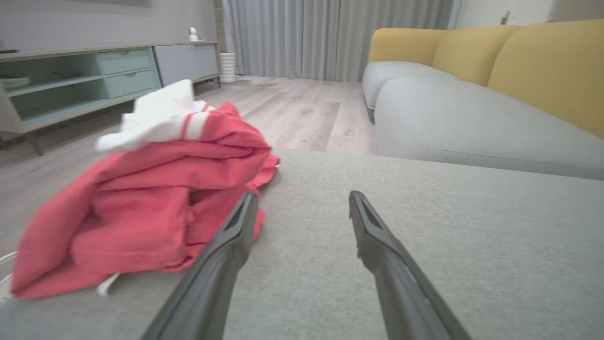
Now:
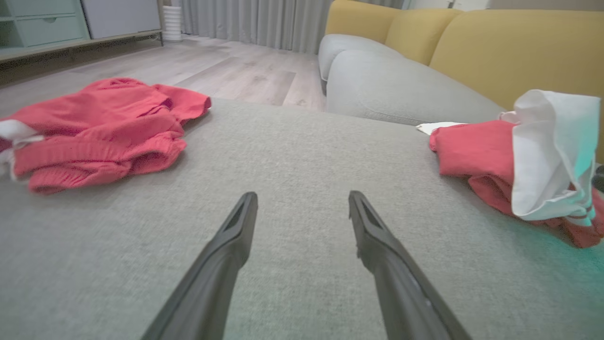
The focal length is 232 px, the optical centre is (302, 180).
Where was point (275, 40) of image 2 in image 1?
[319, 72]
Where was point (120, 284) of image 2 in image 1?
out of view
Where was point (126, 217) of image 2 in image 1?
hidden
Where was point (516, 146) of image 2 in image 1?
out of view
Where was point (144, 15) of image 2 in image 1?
[204, 63]
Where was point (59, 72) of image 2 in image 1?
hidden
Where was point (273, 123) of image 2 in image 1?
[341, 179]
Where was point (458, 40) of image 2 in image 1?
[520, 57]
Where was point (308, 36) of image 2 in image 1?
[351, 65]
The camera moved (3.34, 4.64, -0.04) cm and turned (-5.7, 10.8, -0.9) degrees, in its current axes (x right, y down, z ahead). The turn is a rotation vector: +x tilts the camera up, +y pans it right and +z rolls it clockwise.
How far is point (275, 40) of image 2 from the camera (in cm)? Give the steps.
Same point in image 1: (319, 72)
Lens distortion: small
Without the rotation = (319, 72) rotated by (5.7, -10.8, 0.9) degrees = (277, 42)
Shift in x = 277 - 275 = 2 px, too small to triangulate
Depth by eye ≈ 321.8 cm
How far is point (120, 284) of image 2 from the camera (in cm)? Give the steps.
Same point in image 1: out of view, so can't triangulate
Depth by eye ≈ 13.0 cm
